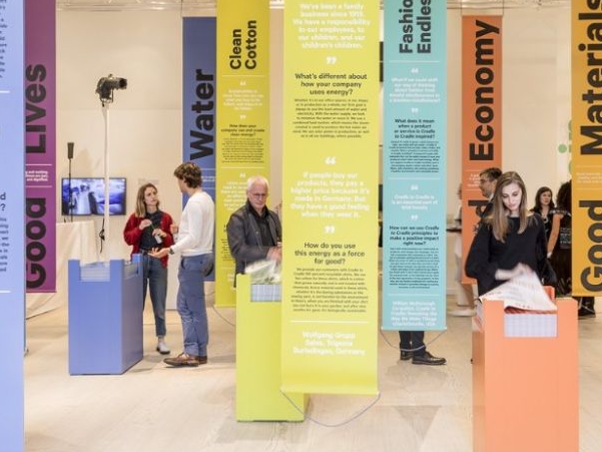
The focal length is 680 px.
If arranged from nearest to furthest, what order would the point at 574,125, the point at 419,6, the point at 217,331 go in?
1. the point at 419,6
2. the point at 574,125
3. the point at 217,331

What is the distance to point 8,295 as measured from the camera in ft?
9.71

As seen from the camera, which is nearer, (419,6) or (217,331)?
(419,6)

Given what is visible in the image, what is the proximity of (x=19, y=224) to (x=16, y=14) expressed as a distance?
0.89 meters

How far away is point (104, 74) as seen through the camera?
10.7 meters

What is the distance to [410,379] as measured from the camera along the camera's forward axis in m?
5.32

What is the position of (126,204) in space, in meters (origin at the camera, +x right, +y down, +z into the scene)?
(-2.65, -0.33, 10.65)

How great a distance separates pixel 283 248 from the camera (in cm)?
359

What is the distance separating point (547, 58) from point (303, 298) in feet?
26.4

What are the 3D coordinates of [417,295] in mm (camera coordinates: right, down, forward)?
(873, 517, 5055)

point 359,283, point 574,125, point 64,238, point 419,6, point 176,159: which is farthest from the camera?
point 176,159

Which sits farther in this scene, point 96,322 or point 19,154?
point 96,322

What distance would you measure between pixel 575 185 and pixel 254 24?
11.8ft

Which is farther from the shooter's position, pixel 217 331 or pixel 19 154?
pixel 217 331

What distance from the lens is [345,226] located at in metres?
3.50

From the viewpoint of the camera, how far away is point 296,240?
11.6 feet

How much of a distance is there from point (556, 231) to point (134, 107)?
259 inches

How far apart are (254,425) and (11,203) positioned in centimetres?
205

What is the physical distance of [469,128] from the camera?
26.2 ft

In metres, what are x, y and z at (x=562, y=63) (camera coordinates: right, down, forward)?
(4.07, -2.53, 10.21)

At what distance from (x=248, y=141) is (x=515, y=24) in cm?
527

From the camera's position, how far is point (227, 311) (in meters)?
8.75

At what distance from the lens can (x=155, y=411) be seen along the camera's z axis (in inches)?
181
